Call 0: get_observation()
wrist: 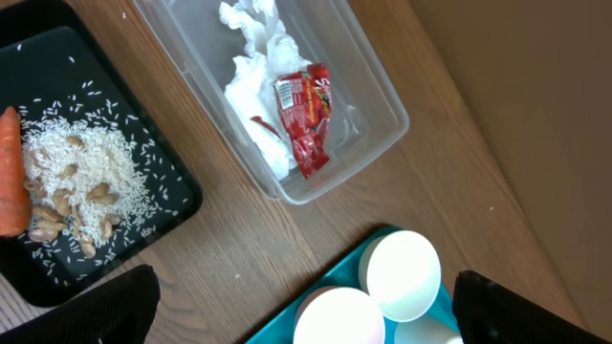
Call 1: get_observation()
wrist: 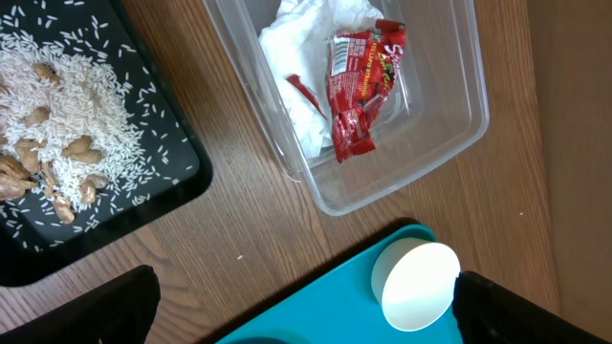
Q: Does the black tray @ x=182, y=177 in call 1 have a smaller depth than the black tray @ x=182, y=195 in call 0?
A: Yes
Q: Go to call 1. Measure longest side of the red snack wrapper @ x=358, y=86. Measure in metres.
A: 0.112
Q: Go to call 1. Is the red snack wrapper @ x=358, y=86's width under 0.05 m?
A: No
